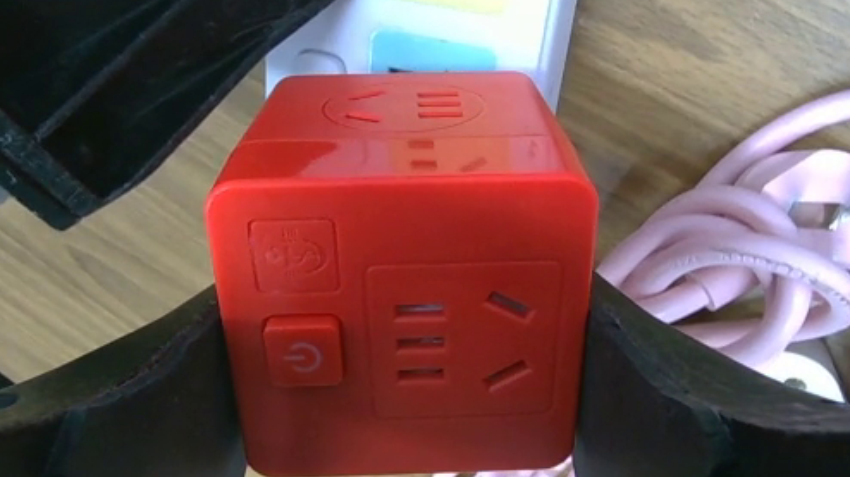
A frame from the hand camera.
required jaw opening for the red cube plug at <401, 219> - 5.8cm
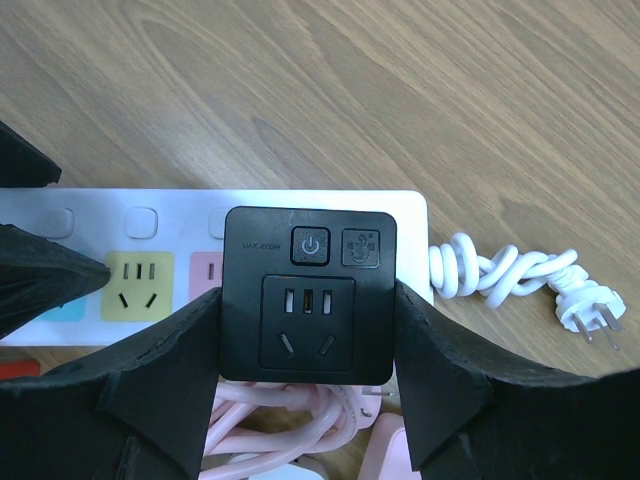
required jaw opening for the black square adapter plug at <310, 274> - 5.7cm
